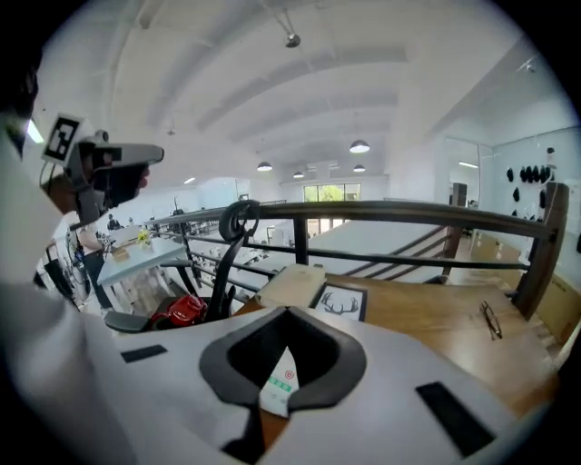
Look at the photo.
Would the surface at (395, 259) be farther from the viewpoint than the surface at (201, 131)? Write 1 for yes and 0 for no.

0

Between the surface at (395, 259) and the surface at (294, 216), how far is it? Report lengths in inches.

18 in.

Determine whether the surface at (365, 132) is located at a distance greater than 100 in from the camera. Write 1 for yes and 0 for no.

1

Is the surface at (164, 262) less than 12 in away from where the picture was taken? Write 1 for yes and 0 for no.

0

From where this photo was taken, how far away is the surface at (240, 204)? Report lengths in inches.

18 in.

Is the distance from the camera to the surface at (287, 282) smaller than the distance from the camera to the surface at (294, 216)? Write 1 for yes and 0 for no.

1

